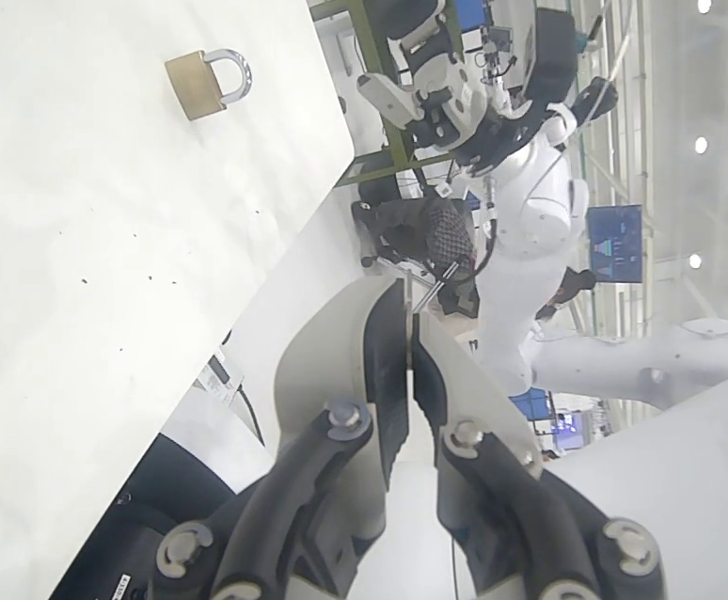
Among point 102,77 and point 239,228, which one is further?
point 239,228

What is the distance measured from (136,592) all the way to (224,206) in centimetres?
56.9

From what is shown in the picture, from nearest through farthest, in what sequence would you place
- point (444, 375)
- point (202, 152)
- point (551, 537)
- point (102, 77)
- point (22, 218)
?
point (551, 537) < point (444, 375) < point (22, 218) < point (102, 77) < point (202, 152)

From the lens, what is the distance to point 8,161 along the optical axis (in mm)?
242

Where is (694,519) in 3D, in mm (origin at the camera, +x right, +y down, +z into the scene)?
(260, 174, 312)

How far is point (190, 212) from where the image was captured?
0.367m

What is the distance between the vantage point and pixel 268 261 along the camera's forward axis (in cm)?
46.0

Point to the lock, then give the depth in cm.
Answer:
(202,83), 37.0 cm

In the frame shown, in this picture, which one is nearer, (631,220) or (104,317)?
(104,317)

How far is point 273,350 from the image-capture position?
5.266ft

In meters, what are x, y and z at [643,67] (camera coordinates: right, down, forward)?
(2.840, -2.396, 4.271)

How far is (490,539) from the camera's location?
7.9cm

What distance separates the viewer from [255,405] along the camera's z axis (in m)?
1.423

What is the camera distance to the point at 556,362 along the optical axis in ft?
1.968

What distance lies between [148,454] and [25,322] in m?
0.485

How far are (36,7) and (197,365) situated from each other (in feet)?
0.776

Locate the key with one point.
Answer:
[412,292]

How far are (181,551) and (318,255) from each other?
2036 mm

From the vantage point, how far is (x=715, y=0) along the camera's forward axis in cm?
361.8
